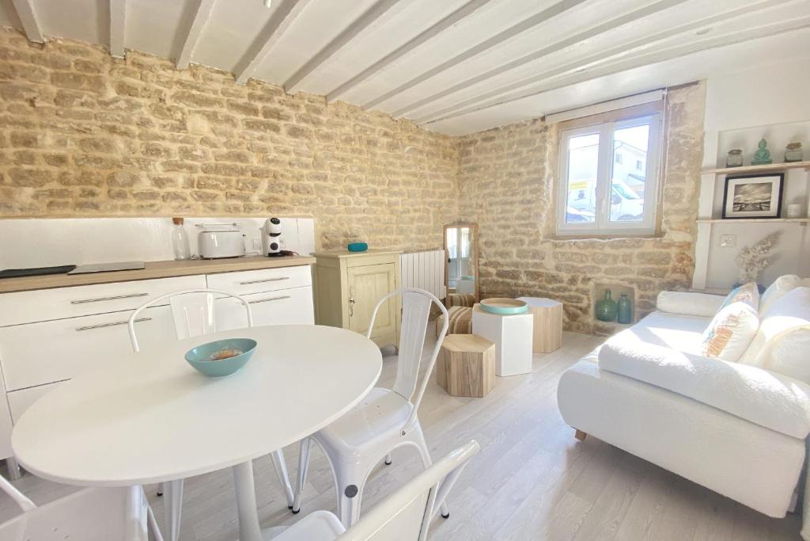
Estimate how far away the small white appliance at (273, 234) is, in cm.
273.4
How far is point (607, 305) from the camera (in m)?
3.516
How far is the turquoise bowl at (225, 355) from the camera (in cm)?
100.6
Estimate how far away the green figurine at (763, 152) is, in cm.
262.9
